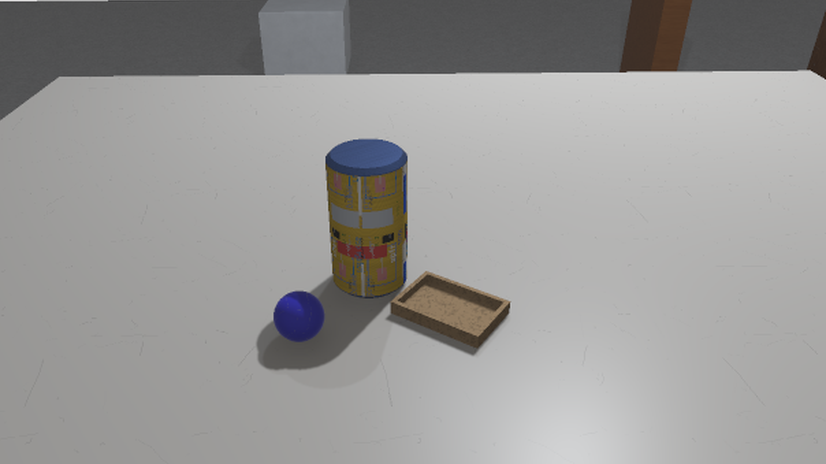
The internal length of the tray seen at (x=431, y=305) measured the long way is 74 mm.
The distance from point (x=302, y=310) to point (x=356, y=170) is 113 mm.
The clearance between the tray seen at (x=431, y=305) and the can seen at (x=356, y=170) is 11 mm.
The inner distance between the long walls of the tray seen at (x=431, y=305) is 47 mm.
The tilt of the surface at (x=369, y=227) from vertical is 0 deg.
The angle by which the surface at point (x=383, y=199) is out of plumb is 0 deg.
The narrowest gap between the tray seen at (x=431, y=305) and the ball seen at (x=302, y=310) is 58 mm.
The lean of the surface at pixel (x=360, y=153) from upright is 90 deg.
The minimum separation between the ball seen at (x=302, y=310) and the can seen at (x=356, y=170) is 43 mm.
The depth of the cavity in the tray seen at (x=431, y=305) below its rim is 8 mm.
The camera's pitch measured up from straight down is 60 deg.
